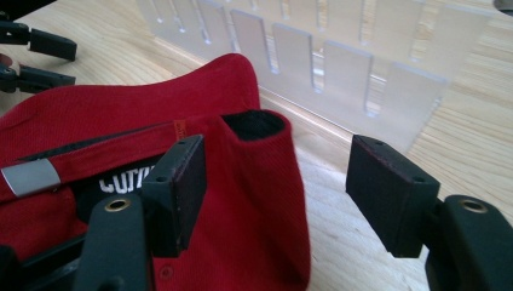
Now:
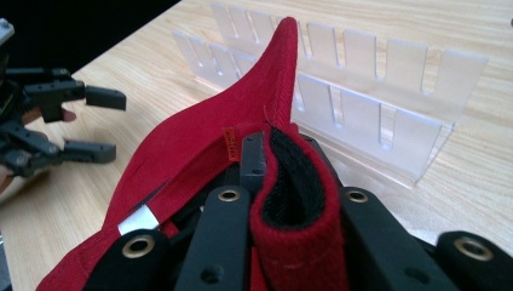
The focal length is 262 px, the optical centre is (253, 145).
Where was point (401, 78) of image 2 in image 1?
[388, 42]
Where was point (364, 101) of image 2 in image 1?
[353, 53]
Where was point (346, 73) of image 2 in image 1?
[327, 38]
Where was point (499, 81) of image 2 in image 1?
[483, 58]
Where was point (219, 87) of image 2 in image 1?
[180, 50]
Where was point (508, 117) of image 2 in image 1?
[494, 93]
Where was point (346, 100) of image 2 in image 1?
[331, 53]
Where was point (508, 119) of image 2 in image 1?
[494, 95]
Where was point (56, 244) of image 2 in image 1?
out of view
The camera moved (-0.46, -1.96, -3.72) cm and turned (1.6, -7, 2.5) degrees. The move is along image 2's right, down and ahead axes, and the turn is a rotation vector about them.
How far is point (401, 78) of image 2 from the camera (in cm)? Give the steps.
Same point in image 1: (388, 42)
Lens distortion: small
Without the rotation = (388, 42) rotated by (-1.6, 7, -2.5) degrees = (425, 36)
Parallax in y = 36 - 78 = -42 px
Pixels from centre = 36 - 145 = -109 px
Depth = (focal length × move down - pixels from centre × move ahead) / parallax = (262 × (-1.96) - (-109) × (-3.72)) / (-42) = (-513.52 - 405.48) / (-42) = -919 / (-42) = 21.9 cm
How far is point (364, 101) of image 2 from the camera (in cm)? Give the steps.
Same point in image 1: (353, 53)
Lens distortion: small
Without the rotation = (353, 53) rotated by (-1.6, 7, -2.5) degrees = (386, 51)
Parallax in y = 51 - 101 = -50 px
Pixels from centre = 51 - 145 = -94 px
Depth = (focal length × move down - pixels from centre × move ahead) / parallax = (262 × (-1.96) - (-94) × (-3.72)) / (-50) = (-513.52 - 349.68) / (-50) = -863.2 / (-50) = 17.3 cm
